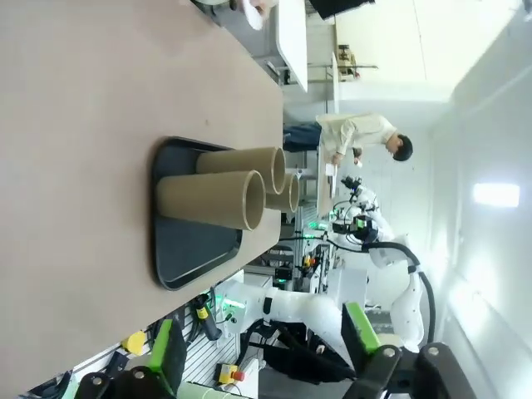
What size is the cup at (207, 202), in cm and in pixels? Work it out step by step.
True size ≈ 17.1 cm
Edges: (157, 205), (265, 199)
Size in the image = √((265 − 157)² + (205 − 199)²) = 108 px
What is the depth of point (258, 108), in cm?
86.8
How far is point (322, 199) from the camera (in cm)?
240.7
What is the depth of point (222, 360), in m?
1.047
